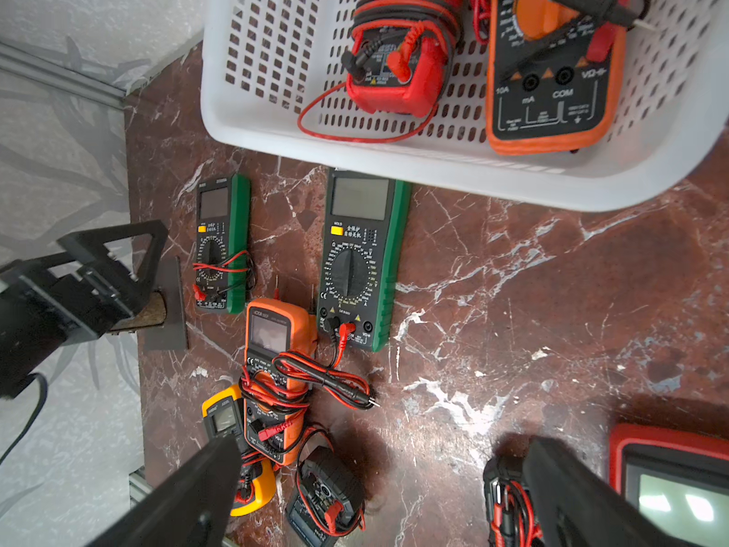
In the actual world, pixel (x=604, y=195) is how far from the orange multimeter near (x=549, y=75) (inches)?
About 4.2 in
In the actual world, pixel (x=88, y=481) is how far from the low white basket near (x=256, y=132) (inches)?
About 29.5 in
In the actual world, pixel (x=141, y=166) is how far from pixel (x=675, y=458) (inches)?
About 30.5 in
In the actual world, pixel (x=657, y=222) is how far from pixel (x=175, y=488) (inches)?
About 10.9 in
